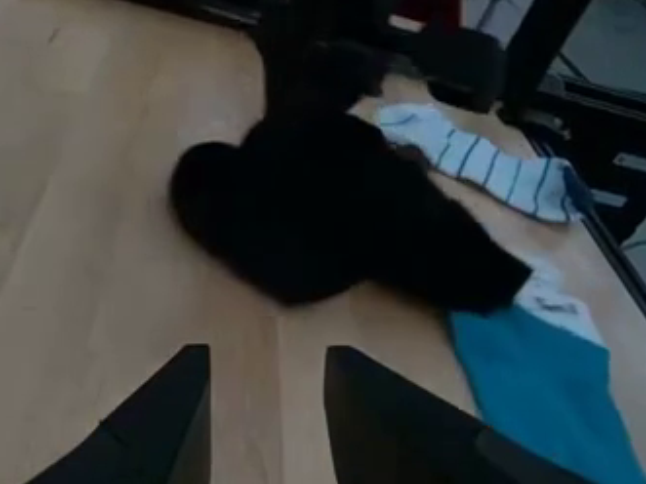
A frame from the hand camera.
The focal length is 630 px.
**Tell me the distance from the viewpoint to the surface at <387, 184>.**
38.8 centimetres.

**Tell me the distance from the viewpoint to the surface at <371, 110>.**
53.7 centimetres.

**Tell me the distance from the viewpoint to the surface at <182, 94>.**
45.4 centimetres.

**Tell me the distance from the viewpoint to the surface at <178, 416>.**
7.5 centimetres.

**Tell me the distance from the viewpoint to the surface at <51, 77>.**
41.2 centimetres.

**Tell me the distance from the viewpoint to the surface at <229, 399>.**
26.0 centimetres.

